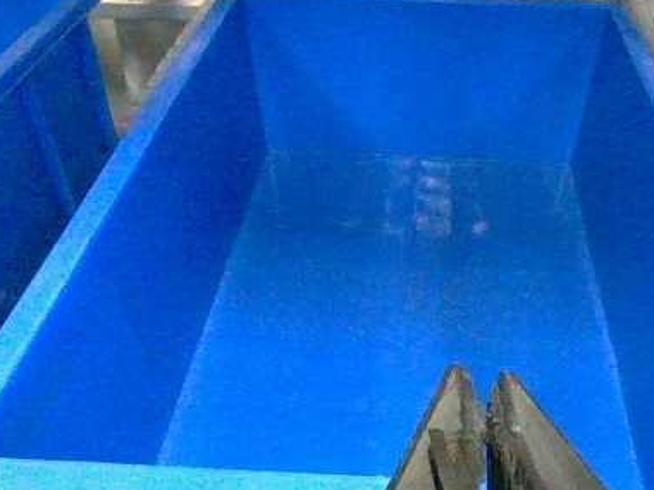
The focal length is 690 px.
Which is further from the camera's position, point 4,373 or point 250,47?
point 250,47

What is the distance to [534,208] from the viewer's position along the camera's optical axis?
64.1cm

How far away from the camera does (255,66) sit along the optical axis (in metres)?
0.685

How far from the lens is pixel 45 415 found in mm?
326

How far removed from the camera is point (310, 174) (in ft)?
2.312

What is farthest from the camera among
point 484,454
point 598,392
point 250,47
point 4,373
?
point 250,47

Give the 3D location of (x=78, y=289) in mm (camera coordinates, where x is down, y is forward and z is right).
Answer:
(22, 355, -121)

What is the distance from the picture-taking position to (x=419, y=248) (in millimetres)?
610

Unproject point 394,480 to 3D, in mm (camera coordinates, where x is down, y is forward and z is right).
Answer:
(26, 76, 8)

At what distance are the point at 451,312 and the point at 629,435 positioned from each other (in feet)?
0.544

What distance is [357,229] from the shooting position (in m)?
0.636

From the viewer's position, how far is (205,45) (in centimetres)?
56.2

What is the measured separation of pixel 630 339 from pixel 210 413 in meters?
0.300

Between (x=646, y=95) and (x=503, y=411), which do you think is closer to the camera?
(x=503, y=411)

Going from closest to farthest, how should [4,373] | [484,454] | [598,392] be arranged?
[484,454] < [4,373] < [598,392]

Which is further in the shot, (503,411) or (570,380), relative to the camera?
(570,380)

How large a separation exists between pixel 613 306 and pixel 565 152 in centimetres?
22.2

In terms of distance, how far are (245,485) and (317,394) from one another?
24.5 centimetres

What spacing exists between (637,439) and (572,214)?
0.258m

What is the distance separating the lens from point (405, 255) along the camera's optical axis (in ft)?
1.985

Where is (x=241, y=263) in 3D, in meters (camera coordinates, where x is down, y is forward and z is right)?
(0.016, 0.608, -0.072)

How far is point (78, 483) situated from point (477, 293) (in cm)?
37.7

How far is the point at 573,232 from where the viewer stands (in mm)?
611
